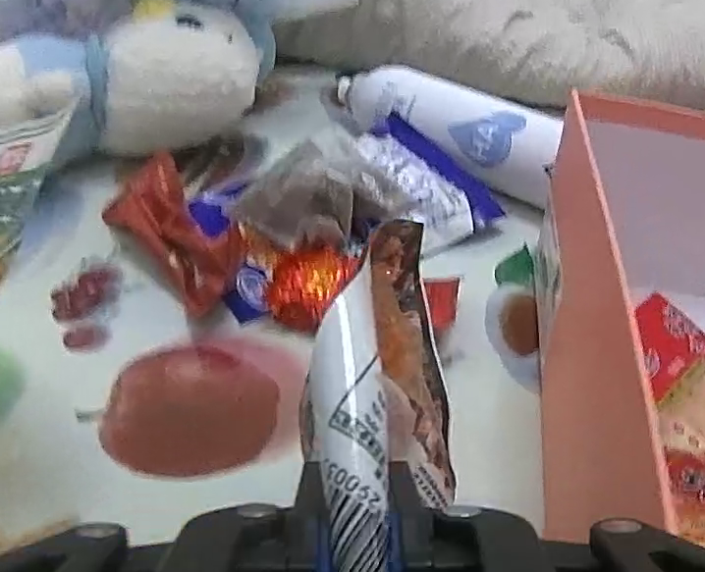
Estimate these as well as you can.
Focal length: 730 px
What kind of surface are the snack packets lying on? A white surface with fruit pictures
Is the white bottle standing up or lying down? The white bottle is lying on its side.
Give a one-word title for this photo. Snacks
Estimate, in the real 3D scene, the distance from the point near <372, 404> to point <203, 93>. (Unit: millimetres) 376 millimetres
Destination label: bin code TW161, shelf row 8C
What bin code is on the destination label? TW161
In this picture, how far from the camera is point <537, 26> in millimetres? 594 millimetres
how far point <242, 497> from the white spray bottle near <457, 129>
(Unit: millimetres) 286 millimetres
I'd like the distance from the camera to the white spray bottle near <457, 129>. (Unit: millimetres) 469 millimetres
